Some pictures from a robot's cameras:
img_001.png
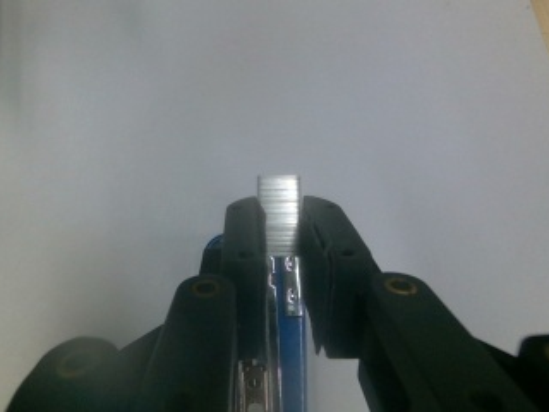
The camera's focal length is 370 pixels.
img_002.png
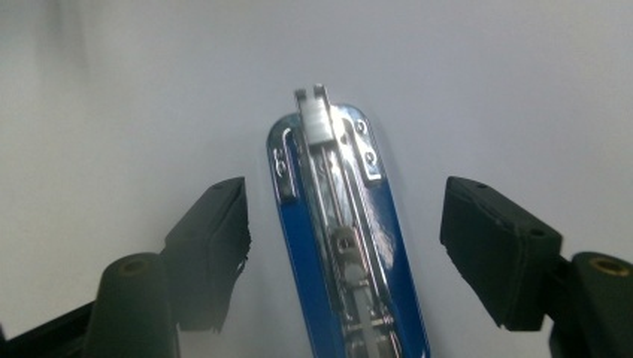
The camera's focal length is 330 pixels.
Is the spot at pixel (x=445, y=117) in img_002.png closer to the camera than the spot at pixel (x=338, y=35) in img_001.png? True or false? true
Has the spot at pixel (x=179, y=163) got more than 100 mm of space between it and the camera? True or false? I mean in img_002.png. true
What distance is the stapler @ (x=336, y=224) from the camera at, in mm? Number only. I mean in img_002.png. 136
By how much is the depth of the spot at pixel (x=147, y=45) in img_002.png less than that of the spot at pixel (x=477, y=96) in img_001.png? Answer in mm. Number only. 34
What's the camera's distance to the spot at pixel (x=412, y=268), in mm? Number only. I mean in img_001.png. 222
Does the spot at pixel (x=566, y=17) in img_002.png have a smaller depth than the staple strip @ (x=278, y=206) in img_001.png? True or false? false
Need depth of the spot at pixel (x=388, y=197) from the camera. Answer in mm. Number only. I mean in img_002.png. 152
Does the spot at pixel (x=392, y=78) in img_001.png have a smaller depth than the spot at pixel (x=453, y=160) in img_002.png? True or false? false
